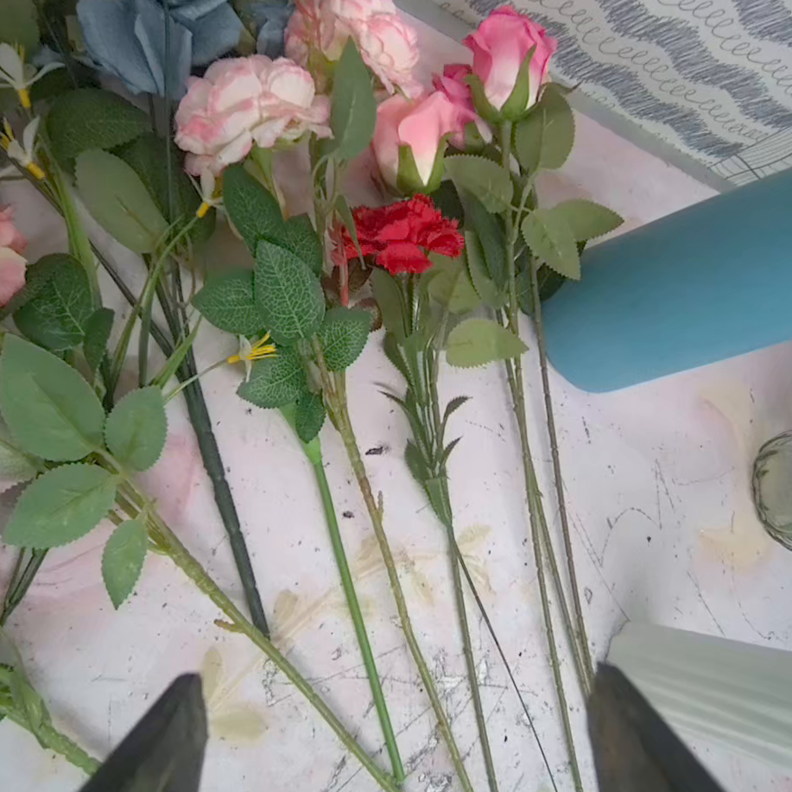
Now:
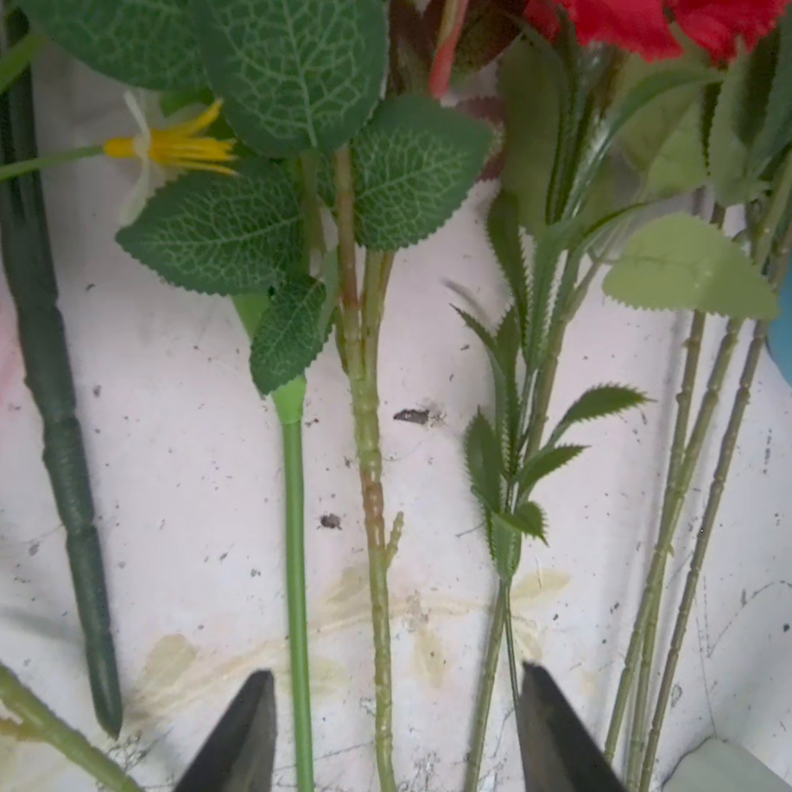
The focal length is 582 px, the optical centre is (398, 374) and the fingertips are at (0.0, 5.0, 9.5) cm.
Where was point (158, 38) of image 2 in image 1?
[247, 316]
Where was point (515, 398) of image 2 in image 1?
[422, 427]
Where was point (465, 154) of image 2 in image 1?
[362, 322]
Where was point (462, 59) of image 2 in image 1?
[352, 287]
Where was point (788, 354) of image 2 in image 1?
[570, 371]
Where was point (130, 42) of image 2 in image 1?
[239, 321]
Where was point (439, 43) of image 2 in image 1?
[341, 285]
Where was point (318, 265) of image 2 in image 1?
[313, 386]
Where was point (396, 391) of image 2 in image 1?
[364, 440]
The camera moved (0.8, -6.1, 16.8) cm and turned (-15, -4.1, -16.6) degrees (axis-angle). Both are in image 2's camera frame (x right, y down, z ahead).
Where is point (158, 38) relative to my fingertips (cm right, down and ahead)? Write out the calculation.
Match in image 1: (247, 316)
Lens distortion: small
Without the rotation = (247, 316) rotated by (15, 4.1, 16.6) degrees = (328, 120)
Disparity in x = 328 - 158 = 170 px
Pixels from centre = 328 - 398 = -70 px
Depth = (focal length * move right - pixels from centre * move ahead) / disparity = (582 * 0.8 - (-70) * 16.8) / 170 = (465.6 - (-1176)) / 170 = 1641.6 / 170 = 9.7 cm
Right of the camera: about -4.0 cm
Down from the camera: about -5.3 cm
From the fingertips = (right, down, depth) - fingertips = (-4.0, -5.3, 9.7) - (0.0, 5.0, 9.5) = (-4.0, -10.3, 0.2) cm
Between the fingers? no
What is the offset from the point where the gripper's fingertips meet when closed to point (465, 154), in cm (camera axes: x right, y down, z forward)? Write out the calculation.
Match in image 1: (362, 322)
Lens distortion: small
Without the rotation = (362, 322) rotated by (15, 4.1, 16.6) degrees = (443, 161)
Disparity in x = 443 - 465 = -22 px
Pixels from centre = 443 - 398 = 45 px
Depth = (focal length * move right - pixels from centre * move ahead) / disparity = (582 * 0.8 - 45 * 16.8) / (-22) = (465.6 - 756) / (-22) = -290.4 / (-22) = 13.2 cm
Right of the camera: about 1.5 cm
Down from the camera: about -4.7 cm
From the fingertips = (right, down, depth) - fingertips = (1.5, -4.7, 13.2) - (0.0, 5.0, 9.5) = (1.5, -9.7, 3.7) cm
Between the fingers? no
